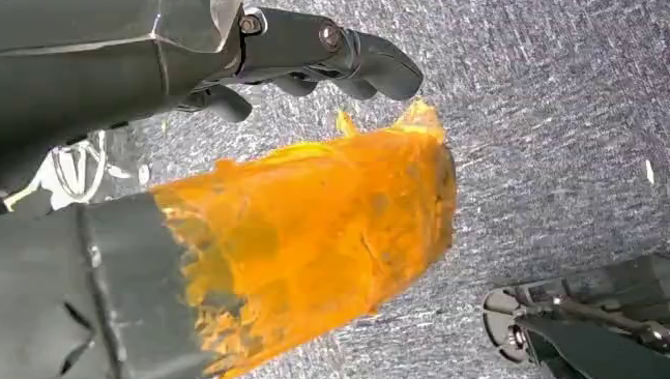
| the spot at pixel (x=616, y=135) vs the spot at pixel (x=469, y=204) farther | spot at pixel (x=469, y=204) |
| camera-to-spot at pixel (x=410, y=373) distance (cm) | 63.5 |
| camera range to the spot at pixel (x=634, y=103) (cm) | 46.0 |
| viewer distance to the spot at pixel (x=616, y=127) (cm) | 46.9 |
| distant one of the spot at pixel (x=326, y=353), the spot at pixel (x=609, y=92) | spot at pixel (x=326, y=353) |
| the spot at pixel (x=634, y=103) distance from the spot at pixel (x=616, y=127) (cm) | 2.8 |
